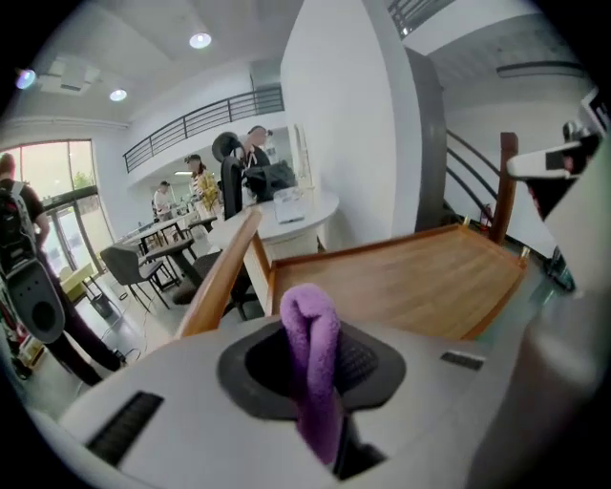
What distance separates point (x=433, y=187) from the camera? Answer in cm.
37.9 cm

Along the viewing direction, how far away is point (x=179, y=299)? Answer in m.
0.599 m

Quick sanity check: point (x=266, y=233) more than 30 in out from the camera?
No

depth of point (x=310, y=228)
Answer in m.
0.360 m

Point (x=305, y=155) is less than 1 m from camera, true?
No

